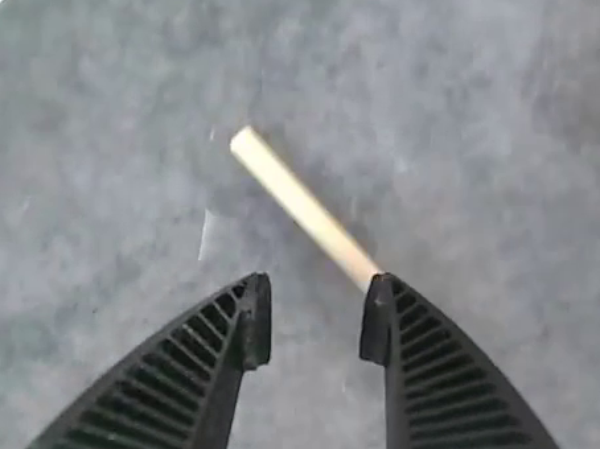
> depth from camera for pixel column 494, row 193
Somewhere near 138 millimetres.
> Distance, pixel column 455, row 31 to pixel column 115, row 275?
I get 92 millimetres.
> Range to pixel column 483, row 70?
128 millimetres from the camera.
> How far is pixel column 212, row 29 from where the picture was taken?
I'd estimate 120 millimetres.
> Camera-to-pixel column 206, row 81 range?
The depth is 124 millimetres.
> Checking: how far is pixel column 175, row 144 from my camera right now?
Depth: 128 millimetres.
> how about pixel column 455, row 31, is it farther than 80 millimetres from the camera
Yes
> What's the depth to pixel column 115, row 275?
Approximately 138 millimetres.
